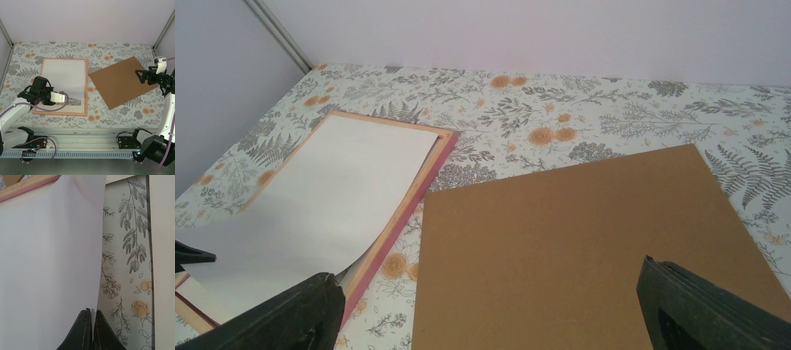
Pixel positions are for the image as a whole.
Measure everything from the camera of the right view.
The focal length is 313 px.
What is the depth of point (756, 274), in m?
0.327
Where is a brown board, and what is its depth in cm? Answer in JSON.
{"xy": [581, 233], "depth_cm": 40.2}
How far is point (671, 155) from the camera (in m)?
0.434
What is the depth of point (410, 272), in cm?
43.5
